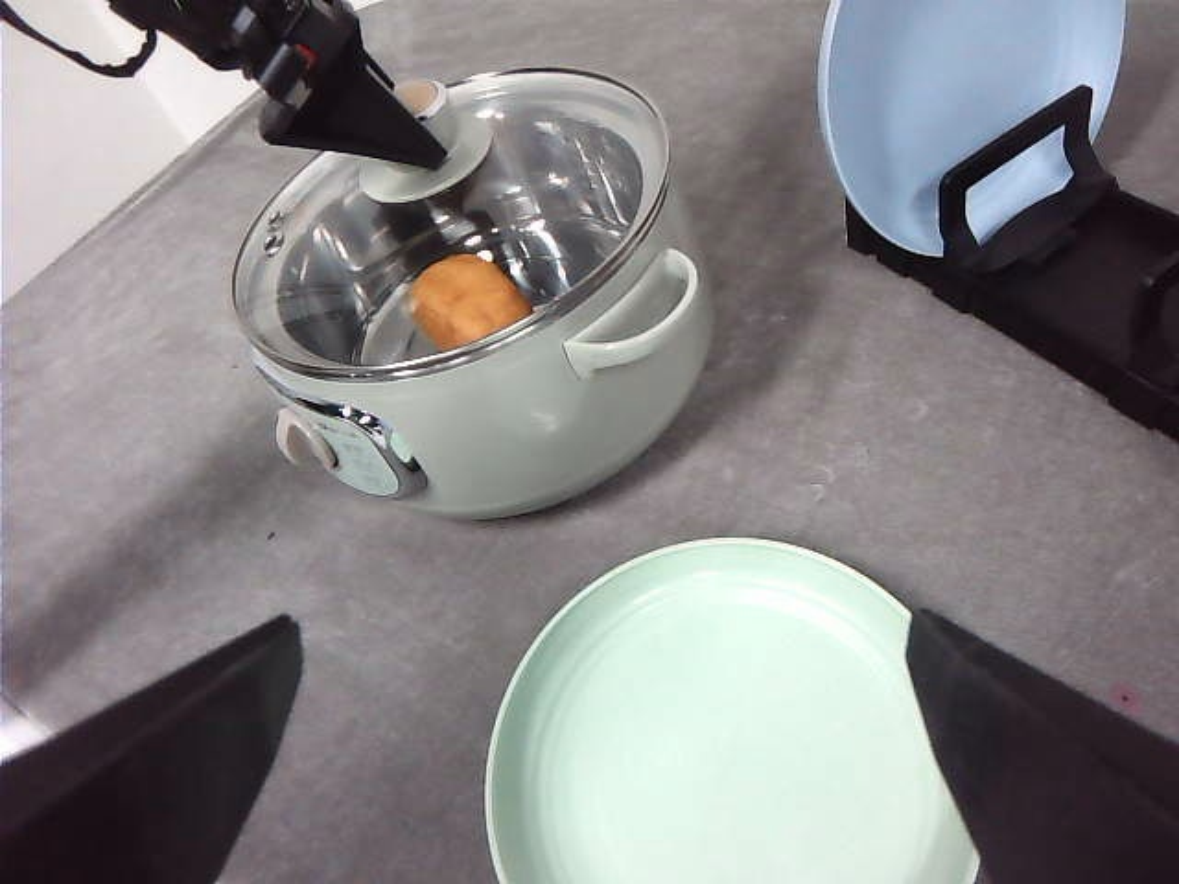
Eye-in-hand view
From the lens, the black dish rack is about 45 centimetres away.
From the lens, the steamer is about 39 centimetres away.
From the lens, the green plate is about 36 centimetres away.
The segment joining the black dish rack at (x=1069, y=304) and the steamer at (x=500, y=433) has a length of 32 centimetres.
The steamer is roughly 22 centimetres across.
